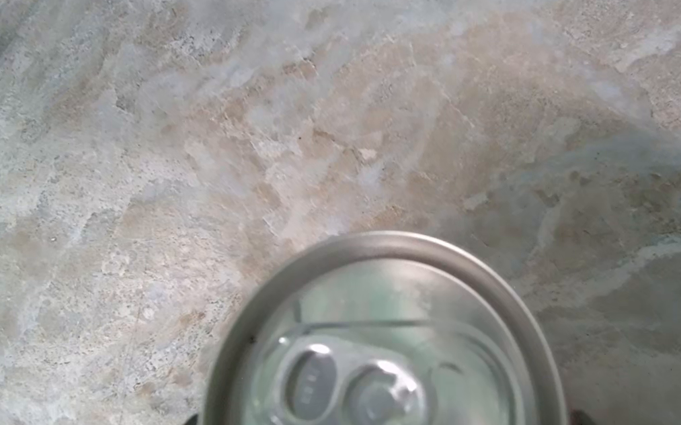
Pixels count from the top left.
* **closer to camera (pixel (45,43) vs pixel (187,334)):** pixel (187,334)
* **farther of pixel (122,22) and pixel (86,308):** pixel (122,22)
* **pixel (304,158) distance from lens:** 219 mm
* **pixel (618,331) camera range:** 157 mm
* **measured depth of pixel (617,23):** 203 mm
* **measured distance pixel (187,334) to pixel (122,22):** 187 mm
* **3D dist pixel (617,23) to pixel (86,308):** 274 mm
